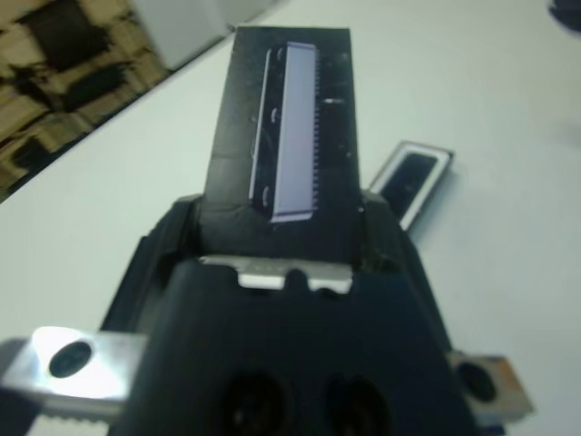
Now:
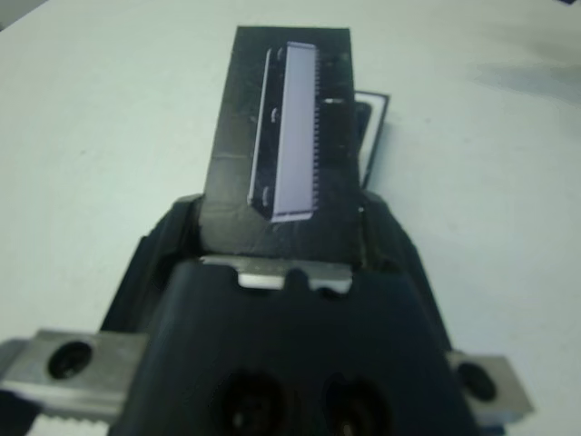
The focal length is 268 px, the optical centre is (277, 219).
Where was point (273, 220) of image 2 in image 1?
moved
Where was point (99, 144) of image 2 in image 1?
hidden
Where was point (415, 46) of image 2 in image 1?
[499, 103]
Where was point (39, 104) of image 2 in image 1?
[196, 134]
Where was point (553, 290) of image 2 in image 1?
[566, 334]
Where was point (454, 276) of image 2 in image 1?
[477, 305]
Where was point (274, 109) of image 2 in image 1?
moved
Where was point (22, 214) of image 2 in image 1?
hidden
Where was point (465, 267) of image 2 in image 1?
[489, 301]
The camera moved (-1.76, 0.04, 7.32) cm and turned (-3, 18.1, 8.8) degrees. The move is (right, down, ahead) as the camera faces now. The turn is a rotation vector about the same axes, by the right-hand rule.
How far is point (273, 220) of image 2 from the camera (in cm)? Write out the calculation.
Match in image 1: it moved, so can't triangulate
Depth ~ 9.0 cm
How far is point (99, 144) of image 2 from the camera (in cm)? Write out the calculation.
Match in image 1: hidden, so can't triangulate
Depth ~ 23.6 cm
